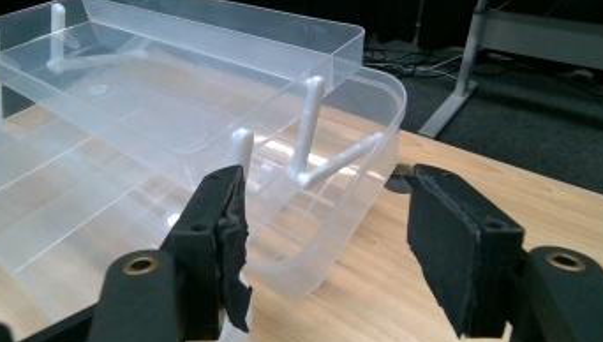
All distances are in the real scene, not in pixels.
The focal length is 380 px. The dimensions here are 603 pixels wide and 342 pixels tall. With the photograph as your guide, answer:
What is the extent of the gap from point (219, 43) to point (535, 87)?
1.875 metres

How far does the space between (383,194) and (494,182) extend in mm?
123

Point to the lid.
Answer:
(344, 221)

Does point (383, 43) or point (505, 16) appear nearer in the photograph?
point (505, 16)

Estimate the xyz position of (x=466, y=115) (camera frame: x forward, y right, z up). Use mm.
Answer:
(1635, 701, 236)

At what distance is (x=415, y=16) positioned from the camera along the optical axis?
2053 mm

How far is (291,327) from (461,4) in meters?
1.990

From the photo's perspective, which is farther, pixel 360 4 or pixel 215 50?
pixel 360 4

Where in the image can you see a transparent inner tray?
[178, 69]

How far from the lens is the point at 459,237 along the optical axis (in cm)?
7.5

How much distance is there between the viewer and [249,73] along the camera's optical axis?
0.296 meters

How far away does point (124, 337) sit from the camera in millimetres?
51

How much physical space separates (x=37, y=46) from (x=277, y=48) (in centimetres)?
22.8

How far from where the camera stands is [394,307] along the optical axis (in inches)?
12.56

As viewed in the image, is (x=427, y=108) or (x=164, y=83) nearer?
(x=164, y=83)

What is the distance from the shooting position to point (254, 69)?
11.45 inches

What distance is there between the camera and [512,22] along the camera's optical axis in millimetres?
1460

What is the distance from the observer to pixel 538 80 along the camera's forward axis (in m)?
1.800

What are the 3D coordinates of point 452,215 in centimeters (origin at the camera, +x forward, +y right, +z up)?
(7.8, 3.0, -0.9)
